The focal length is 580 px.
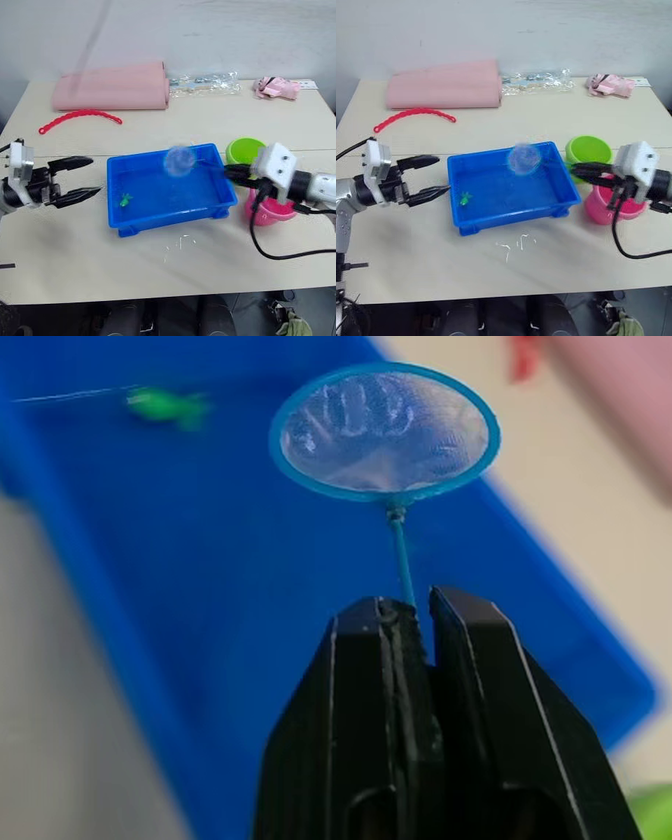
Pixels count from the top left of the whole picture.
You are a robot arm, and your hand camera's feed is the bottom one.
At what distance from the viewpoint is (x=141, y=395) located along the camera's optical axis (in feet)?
1.000

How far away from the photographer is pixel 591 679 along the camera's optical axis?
0.823 ft

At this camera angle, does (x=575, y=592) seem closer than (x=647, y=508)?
Yes

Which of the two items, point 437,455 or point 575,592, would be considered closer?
point 437,455

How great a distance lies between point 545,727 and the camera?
60 mm

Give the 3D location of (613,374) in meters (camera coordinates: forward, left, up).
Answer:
(0.500, -0.251, 0.194)

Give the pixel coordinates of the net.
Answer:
(384, 432)

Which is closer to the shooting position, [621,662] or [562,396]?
[621,662]

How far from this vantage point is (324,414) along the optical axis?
0.195 m

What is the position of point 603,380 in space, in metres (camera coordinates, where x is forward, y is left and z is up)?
(0.500, -0.242, 0.188)

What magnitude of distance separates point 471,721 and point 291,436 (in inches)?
5.91

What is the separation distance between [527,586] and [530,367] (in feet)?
1.161

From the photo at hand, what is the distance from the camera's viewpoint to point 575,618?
0.256 meters

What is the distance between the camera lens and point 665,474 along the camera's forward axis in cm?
46.4

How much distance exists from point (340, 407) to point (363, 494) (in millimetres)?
33

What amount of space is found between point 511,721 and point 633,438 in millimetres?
506

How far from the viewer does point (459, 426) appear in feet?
0.629

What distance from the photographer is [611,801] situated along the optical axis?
0.056 m
